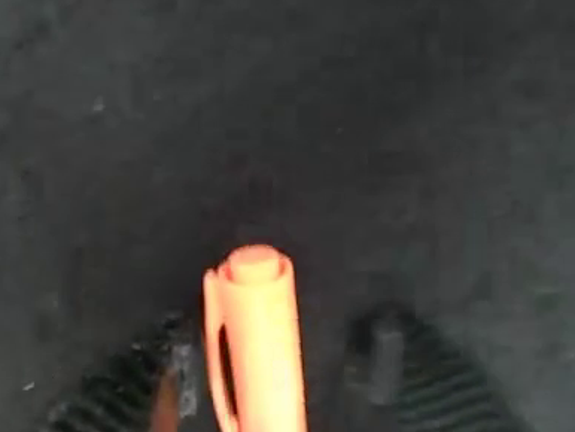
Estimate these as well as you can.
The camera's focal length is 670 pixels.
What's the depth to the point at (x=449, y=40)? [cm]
10.1 centimetres
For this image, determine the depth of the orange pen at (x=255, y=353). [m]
0.113 metres
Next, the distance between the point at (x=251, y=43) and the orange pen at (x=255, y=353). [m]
0.050 metres
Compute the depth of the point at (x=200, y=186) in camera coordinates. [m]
0.111 metres
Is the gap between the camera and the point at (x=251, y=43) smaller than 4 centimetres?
no
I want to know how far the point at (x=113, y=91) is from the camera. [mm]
104 millimetres
